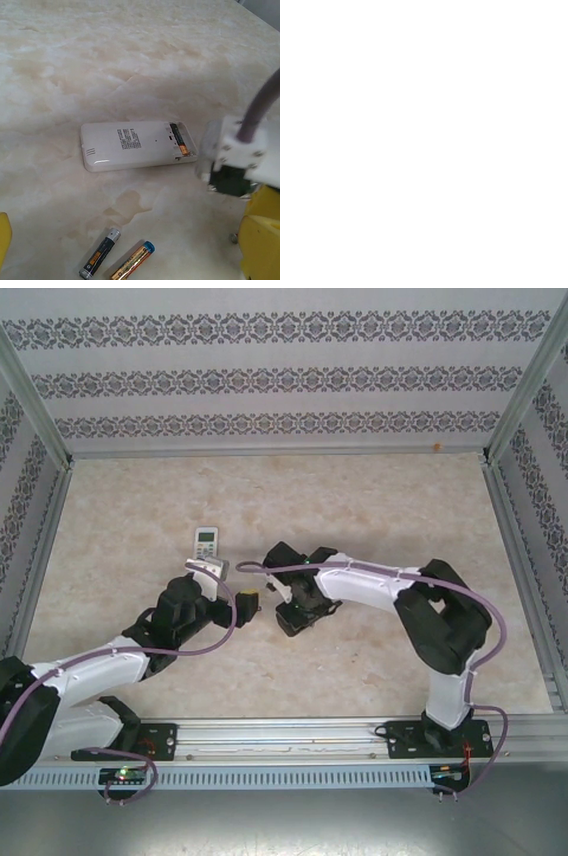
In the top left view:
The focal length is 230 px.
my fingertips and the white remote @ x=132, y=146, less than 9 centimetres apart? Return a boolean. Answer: false
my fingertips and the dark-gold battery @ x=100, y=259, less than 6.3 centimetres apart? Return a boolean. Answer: false
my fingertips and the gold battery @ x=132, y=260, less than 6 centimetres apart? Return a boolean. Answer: false
